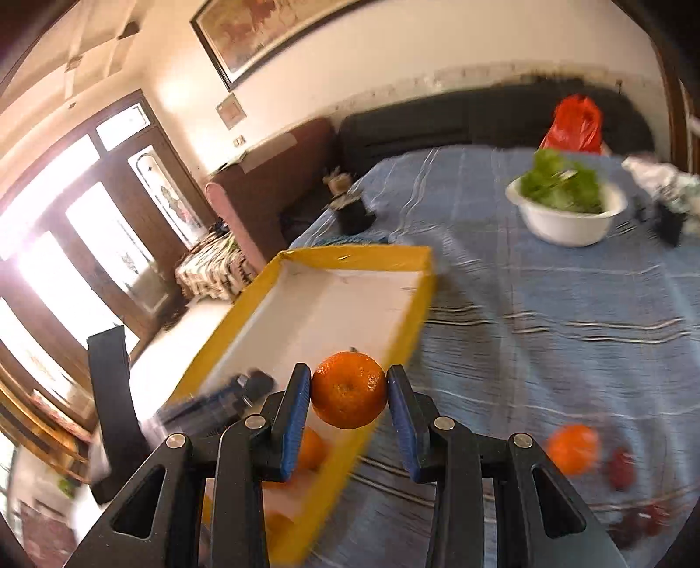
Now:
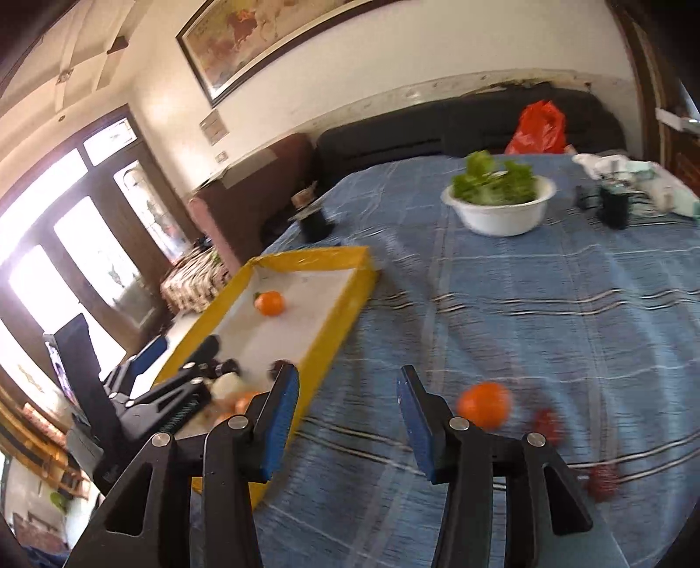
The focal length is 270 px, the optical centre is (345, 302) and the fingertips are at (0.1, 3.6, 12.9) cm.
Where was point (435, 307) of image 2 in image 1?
[509, 326]
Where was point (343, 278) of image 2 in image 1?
[401, 283]
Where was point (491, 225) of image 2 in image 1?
[562, 232]
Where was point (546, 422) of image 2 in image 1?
[620, 462]
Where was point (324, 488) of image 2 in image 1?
[384, 539]
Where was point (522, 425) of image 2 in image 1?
[599, 465]
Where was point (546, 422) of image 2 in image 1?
[620, 461]
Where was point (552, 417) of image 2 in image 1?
[625, 457]
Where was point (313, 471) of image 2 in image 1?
[372, 521]
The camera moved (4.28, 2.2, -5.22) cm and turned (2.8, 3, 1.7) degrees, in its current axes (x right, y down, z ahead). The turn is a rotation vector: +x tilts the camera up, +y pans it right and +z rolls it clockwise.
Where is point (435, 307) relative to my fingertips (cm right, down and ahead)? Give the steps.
In image 1: (509, 326)
Lens distortion: too large to triangulate
Depth ~ 25.8 cm
Right of the camera ~ 8.9 cm
Down from the camera ~ 0.5 cm
From the fingertips = (right, down, depth) - fingertips = (8.9, 0.5, 25.8) - (0.1, 3.6, 12.9) = (8.8, -3.1, 12.9) cm
Is that point where the fingertips would close? no
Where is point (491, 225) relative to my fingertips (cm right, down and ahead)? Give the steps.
In image 1: (562, 232)
Lens distortion: too large to triangulate
Depth ~ 27.8 cm
Right of the camera ~ 17.4 cm
Down from the camera ~ -9.2 cm
From the fingertips = (right, down, depth) - fingertips = (17.4, -9.2, 27.8) - (0.1, 3.6, 12.9) = (17.3, -12.8, 14.9) cm
Is that point where the fingertips would close? no
